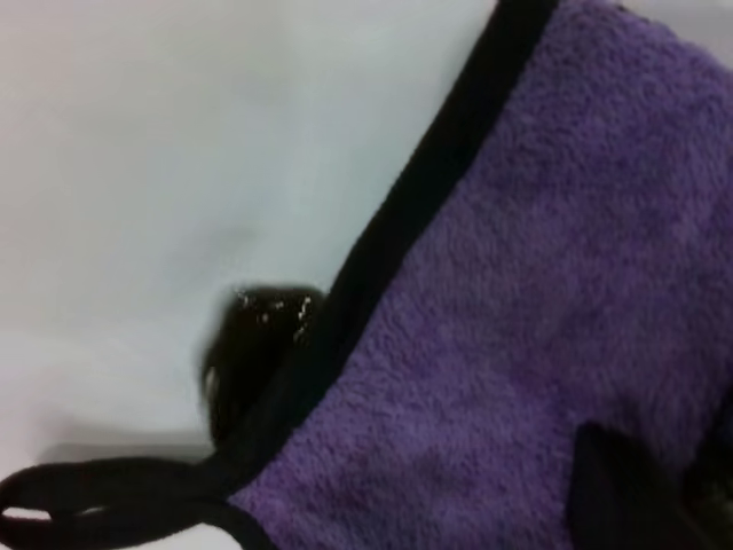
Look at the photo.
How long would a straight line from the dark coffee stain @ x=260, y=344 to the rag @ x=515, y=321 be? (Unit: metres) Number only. 0.050
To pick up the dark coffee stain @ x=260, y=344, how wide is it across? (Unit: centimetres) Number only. 1.4
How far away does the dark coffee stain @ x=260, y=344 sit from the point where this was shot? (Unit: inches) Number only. 5.3
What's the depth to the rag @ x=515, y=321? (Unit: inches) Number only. 5.3
